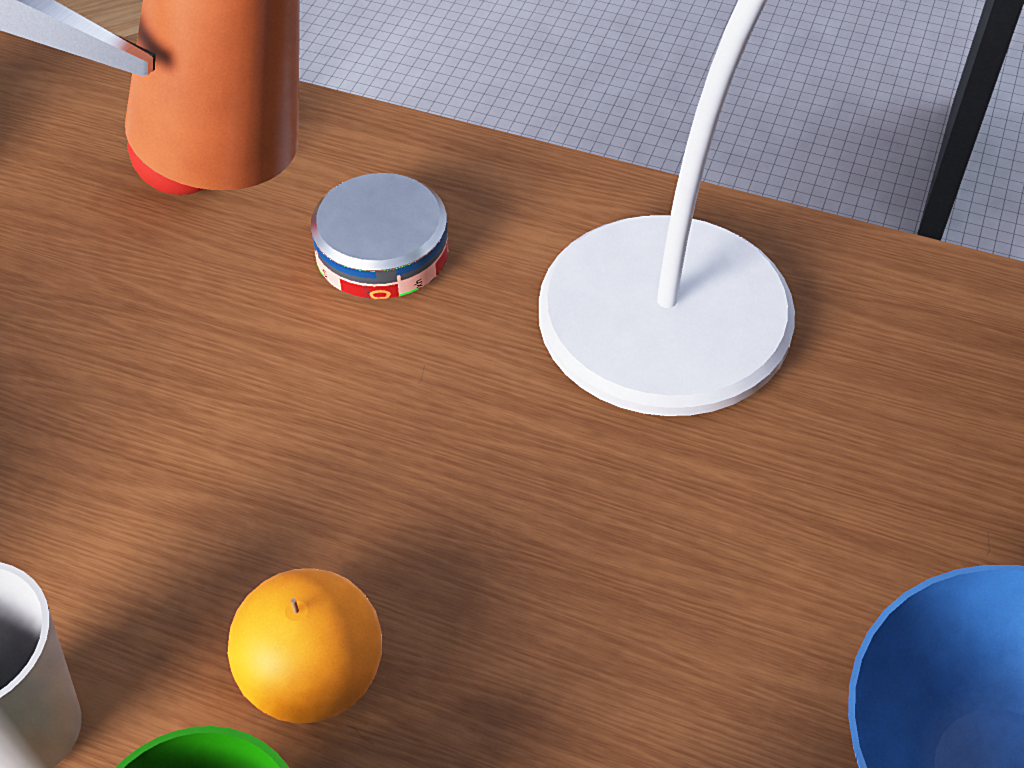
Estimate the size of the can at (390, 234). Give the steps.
True size ≈ 8.3 cm
Edge pixels: (313, 240), (447, 231)
Size in pixels = √((447 - 313)² + (240 - 231)²) = 134 px
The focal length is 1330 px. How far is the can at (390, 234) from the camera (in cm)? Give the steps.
Distance from the camera = focal length × true size / size in pixels = 1330 × 8.3 / 134 = 82.4 cm
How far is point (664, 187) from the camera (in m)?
0.895
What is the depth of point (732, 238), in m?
0.840
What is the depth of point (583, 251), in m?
0.835
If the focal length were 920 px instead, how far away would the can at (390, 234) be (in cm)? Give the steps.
Distance from the camera = focal length × true size / size in pixels = 920 × 8.3 / 134 = 57.0 cm
